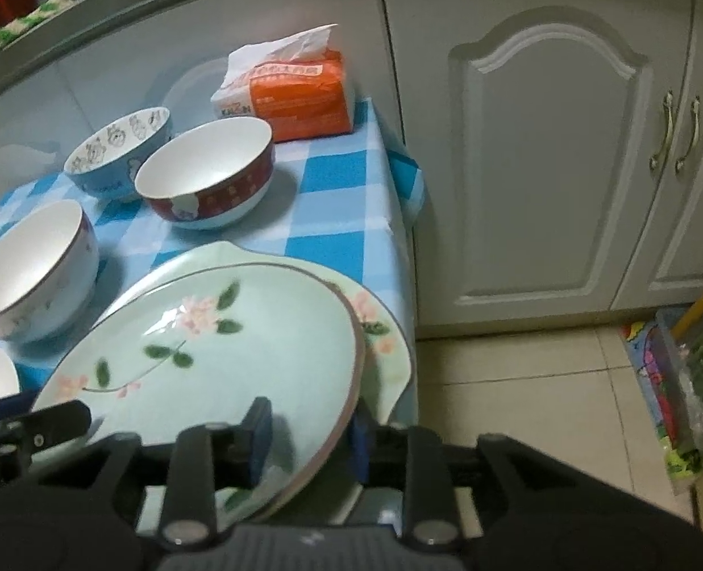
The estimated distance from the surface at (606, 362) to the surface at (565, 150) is 0.48 m.
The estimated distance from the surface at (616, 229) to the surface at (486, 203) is 0.22 m.
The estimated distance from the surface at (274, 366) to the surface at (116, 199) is 0.27 m.
